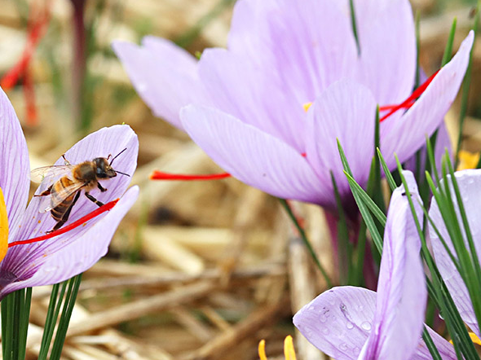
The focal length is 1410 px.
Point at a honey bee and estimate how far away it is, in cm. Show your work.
Pixel: (74, 184)
Endpoints: (35, 195), (124, 151)
Apparent span = √((124 − 35)² + (195 − 151)²) = 99 px
True span ≈ 1.5 cm
Distance from the camera = focal length × true span / apparent span = 1410 × 1.5 / 99 = 21.4 cm
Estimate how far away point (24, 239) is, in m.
0.219
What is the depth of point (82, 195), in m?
0.219
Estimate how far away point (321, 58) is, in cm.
23.3
